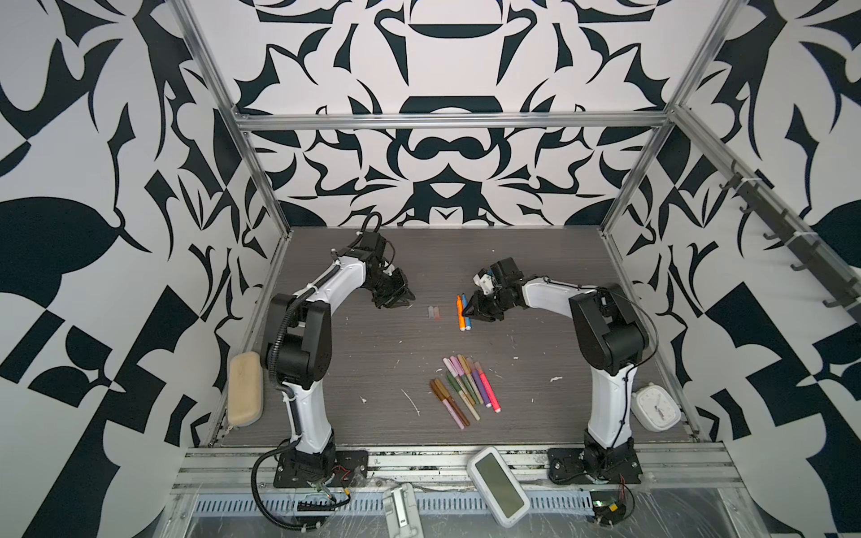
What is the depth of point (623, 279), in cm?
113.6
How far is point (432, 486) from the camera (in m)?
0.738
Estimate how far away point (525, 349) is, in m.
0.937
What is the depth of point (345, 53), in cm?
82.4
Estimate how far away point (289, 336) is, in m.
0.536
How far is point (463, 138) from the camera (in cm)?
101.9
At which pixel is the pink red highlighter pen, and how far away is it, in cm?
(486, 387), 86.4 cm
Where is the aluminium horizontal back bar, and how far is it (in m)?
(237, 118), 0.928 m
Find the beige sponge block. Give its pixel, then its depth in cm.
(245, 371), 86.0 cm
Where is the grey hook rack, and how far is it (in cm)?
(813, 256), 56.1 cm
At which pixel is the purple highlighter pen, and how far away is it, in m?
(476, 371), 0.889 m
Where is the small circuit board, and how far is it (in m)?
(608, 506), 0.713 m
